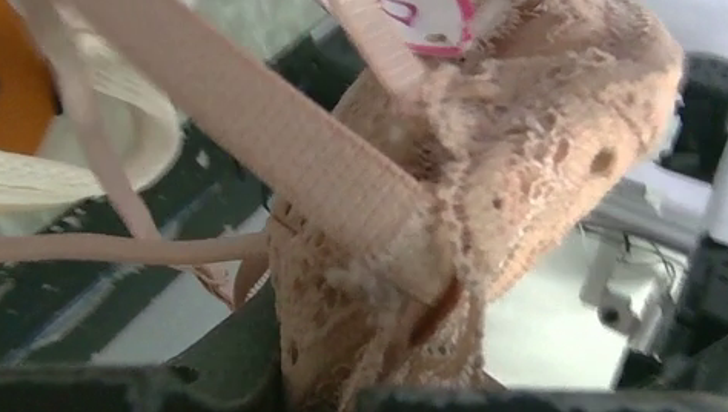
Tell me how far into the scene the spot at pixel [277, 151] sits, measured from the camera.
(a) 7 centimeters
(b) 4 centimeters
a
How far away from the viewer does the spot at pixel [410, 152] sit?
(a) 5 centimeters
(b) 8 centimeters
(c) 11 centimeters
b
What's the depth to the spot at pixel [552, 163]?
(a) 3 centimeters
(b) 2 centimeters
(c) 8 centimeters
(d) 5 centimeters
c
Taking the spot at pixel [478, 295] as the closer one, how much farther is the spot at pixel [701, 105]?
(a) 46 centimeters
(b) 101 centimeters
a
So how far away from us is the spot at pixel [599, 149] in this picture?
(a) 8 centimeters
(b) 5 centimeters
a
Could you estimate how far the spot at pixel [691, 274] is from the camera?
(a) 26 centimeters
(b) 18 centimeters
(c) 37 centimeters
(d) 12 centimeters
c
